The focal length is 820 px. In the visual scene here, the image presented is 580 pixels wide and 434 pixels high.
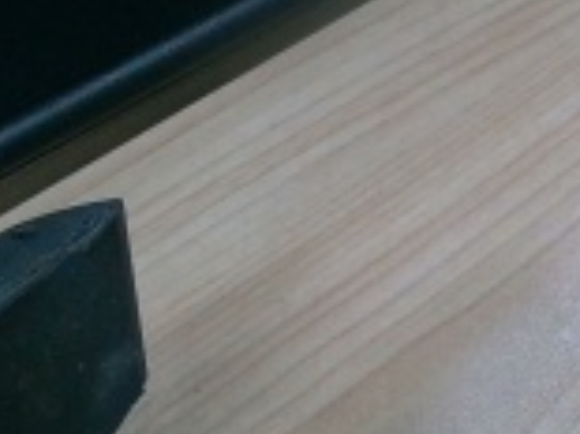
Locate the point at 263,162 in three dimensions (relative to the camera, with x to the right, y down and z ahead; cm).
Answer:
(-0.6, -1.4, 21.7)

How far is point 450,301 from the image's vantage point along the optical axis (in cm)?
18.2

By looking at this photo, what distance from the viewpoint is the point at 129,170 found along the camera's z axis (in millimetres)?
224

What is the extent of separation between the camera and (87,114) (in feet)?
0.703

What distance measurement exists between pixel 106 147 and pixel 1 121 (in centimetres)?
2.6

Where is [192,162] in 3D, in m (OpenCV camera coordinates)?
(-0.024, -0.014, 0.222)

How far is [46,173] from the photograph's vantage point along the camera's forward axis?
0.220 meters

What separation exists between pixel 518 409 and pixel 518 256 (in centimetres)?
3.7

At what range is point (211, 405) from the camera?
183 mm

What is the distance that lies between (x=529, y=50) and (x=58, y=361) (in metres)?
0.171

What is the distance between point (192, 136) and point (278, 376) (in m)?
0.075

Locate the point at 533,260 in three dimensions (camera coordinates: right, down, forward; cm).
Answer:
(5.6, 1.0, 18.3)

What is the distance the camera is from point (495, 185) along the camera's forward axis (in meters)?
0.196

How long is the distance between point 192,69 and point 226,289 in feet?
0.201

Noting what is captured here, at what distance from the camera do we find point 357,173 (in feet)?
0.682

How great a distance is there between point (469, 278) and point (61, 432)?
0.117 m

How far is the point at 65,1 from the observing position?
0.772ft

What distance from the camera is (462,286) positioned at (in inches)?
7.23
